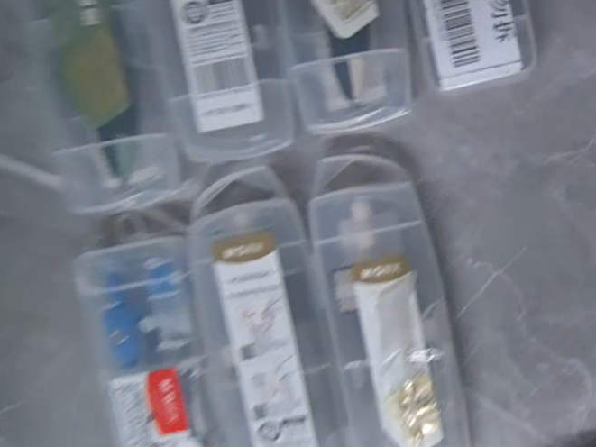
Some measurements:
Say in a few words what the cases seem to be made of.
Clear plastic
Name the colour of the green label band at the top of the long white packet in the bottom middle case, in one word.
Brown
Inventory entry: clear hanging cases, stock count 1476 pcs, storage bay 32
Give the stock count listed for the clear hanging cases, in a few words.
1476 pcs
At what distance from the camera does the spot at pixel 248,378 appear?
approximately 25.1 centimetres
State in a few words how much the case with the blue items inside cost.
Can't tell from the photo
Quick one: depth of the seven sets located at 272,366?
approximately 24.8 centimetres
